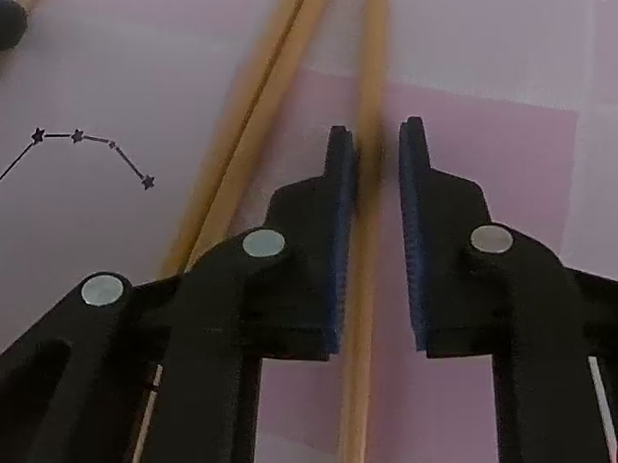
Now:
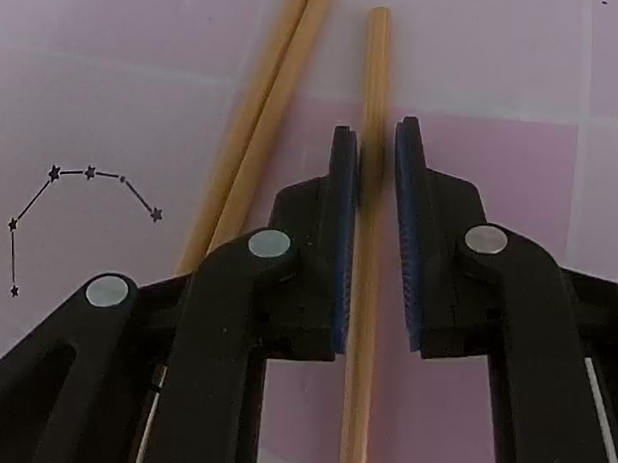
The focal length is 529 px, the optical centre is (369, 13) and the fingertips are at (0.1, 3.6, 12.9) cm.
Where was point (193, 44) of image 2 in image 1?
[192, 10]
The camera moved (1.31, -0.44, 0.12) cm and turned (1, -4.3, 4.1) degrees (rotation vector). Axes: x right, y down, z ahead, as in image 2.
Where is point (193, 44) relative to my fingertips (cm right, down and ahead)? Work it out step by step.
Match in image 1: (192, 10)
Lens distortion: small
Without the rotation = (192, 10) rotated by (-1, 4.3, -4.1) degrees = (236, 30)
Shift in x = 236 - 193 = 43 px
Pixels from centre = 236 - 369 = -133 px
Depth = (focal length * move right - pixels from centre * move ahead) / shift = (529 * 1.31 - (-133) * 0.12) / 43 = (692.99 - (-15.96)) / 43 = 708.95 / 43 = 16.5 cm
Right of the camera ≈ -5.7 cm
Down from the camera ≈ 1.0 cm
Offset = (right, down, depth) - fingertips = (-5.7, 1.0, 16.5) - (0.1, 3.6, 12.9) = (-5.8, -2.6, 3.6) cm
Between the fingers? no
